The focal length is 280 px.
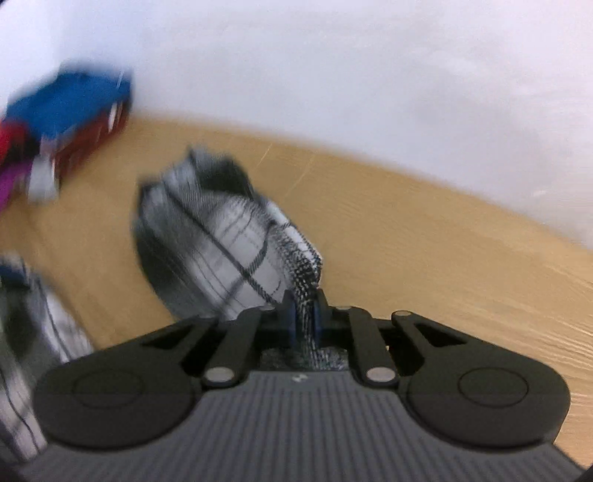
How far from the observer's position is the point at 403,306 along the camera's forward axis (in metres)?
0.239

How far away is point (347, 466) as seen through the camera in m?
0.037

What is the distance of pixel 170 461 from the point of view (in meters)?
0.035

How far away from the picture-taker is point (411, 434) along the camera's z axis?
4.2 centimetres

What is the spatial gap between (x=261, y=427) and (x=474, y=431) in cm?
4.4

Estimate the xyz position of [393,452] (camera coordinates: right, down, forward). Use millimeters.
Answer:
(17, 36, 39)

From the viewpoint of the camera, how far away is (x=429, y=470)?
0.109ft

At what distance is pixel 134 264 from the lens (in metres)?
0.274

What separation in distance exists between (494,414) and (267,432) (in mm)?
49

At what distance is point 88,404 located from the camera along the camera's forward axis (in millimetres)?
41

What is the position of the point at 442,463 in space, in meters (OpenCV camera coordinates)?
(0.025, 0.038, 0.034)

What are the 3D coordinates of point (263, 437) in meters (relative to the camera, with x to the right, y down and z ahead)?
(-0.007, 0.035, 0.044)

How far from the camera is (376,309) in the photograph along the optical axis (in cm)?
23.7

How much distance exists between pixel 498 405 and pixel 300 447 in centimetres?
4.5

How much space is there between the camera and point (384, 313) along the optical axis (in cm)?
23.4
